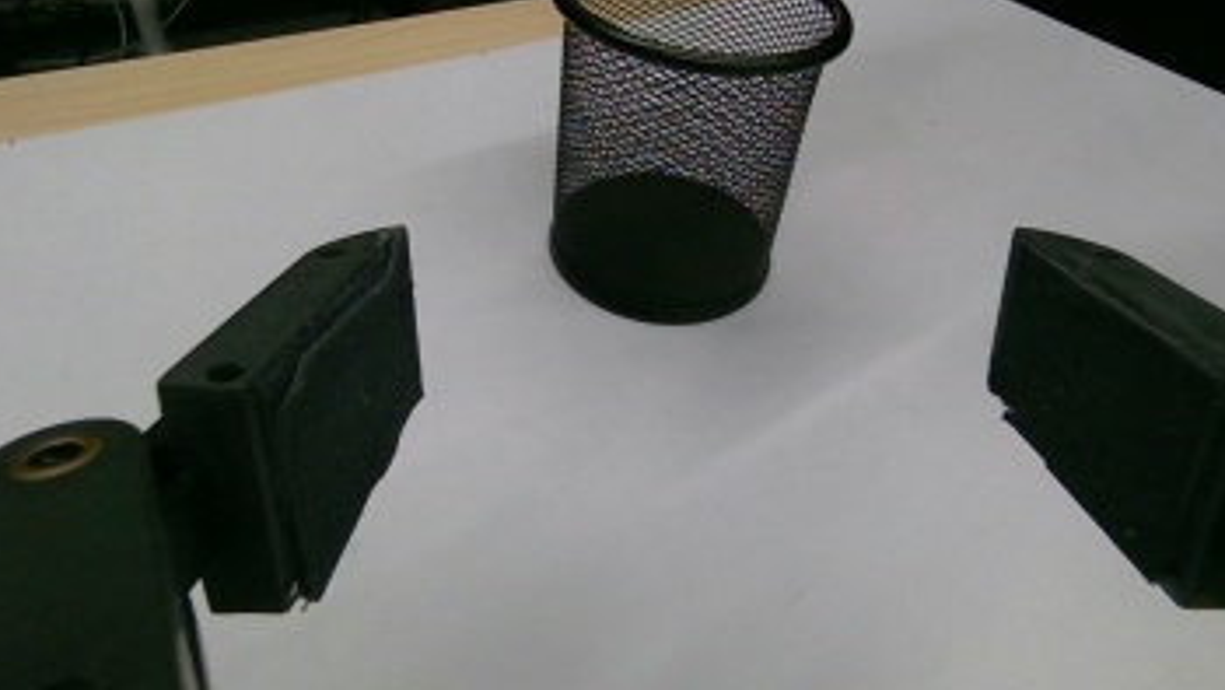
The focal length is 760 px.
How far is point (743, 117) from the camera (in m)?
0.21
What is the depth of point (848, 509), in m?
0.21
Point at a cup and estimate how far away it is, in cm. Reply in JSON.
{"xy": [698, 127], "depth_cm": 21.1}
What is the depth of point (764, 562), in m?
0.20
